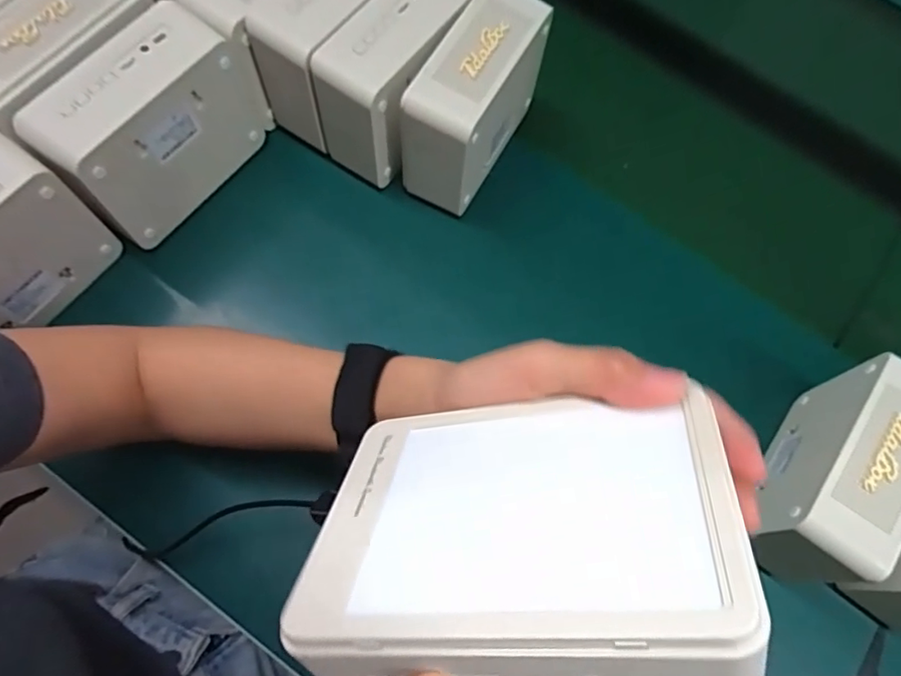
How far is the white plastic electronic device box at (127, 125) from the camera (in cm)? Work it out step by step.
Opposite edges: (71, 189), (228, 42)
Physical span ~ 16.0 cm
Span in pixels = sqrt((228 - 71)**2 + (189 - 42)**2) = 215 px
Focal length ~ 560 px
Distance from the camera = focal length * physical span / span in pixels = 560 * 16.0 / 215 = 41.7 cm
